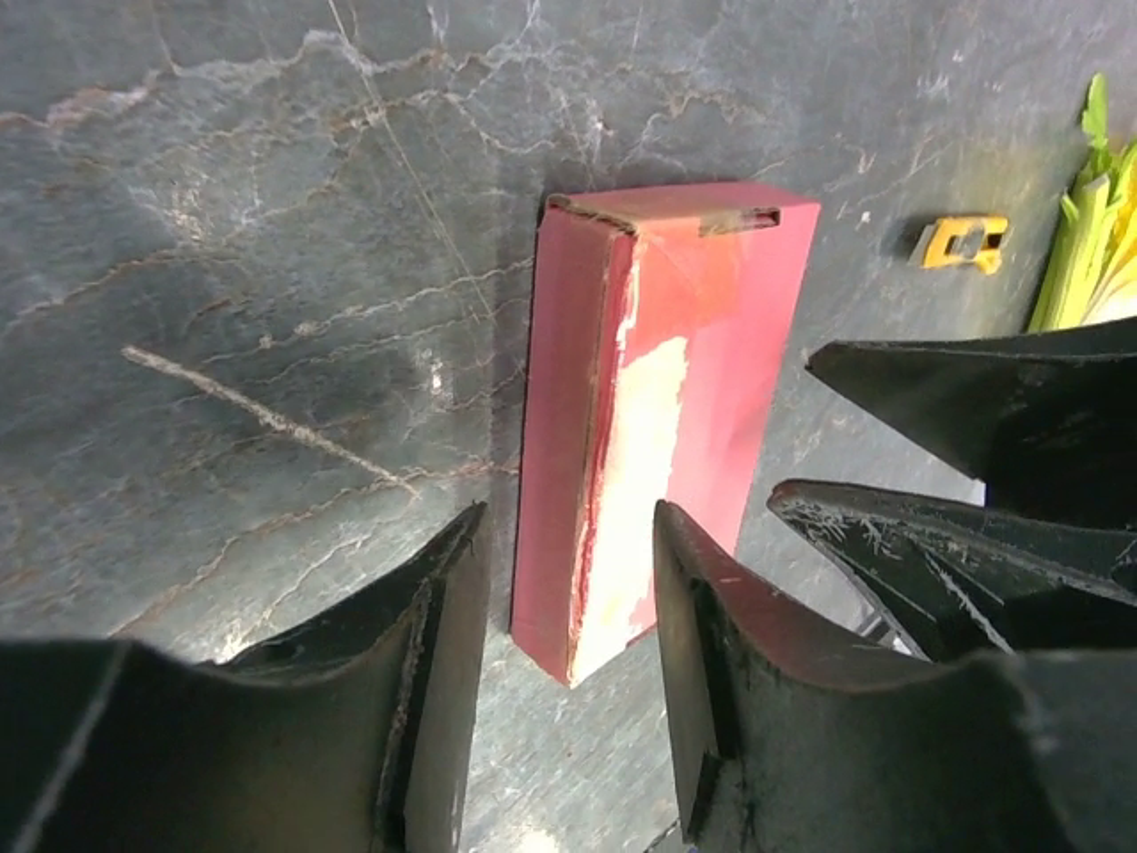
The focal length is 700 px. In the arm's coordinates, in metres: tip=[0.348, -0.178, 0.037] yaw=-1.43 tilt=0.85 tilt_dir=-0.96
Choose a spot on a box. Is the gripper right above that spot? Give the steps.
Box: pixel (665, 292)
Spot straight below the gripper: (477, 464)
Offset right in the picture ≈ 0.031 m
Offset up in the picture ≈ 0.042 m
Picture right, in the arm's axes = (cos(yaw), sin(yaw)) = (cos(-1.43), sin(-1.43)) = (0.140, -0.990)
Picture up, in the arm's axes = (-sin(yaw), cos(yaw)) = (0.990, 0.140)
Move = offset right × picture right + offset up × picture up = 0.031 × (0.140, -0.990) + 0.042 × (0.990, 0.140) = (0.046, -0.025) m
New position = tip + move = (0.348, -0.178) + (0.046, -0.025) = (0.394, -0.203) m
Length of the move = √(0.046² + (-0.025)²) = 0.052 m
Lined up (within 0.02 m)? 0.052 ≥ 0.02, so no
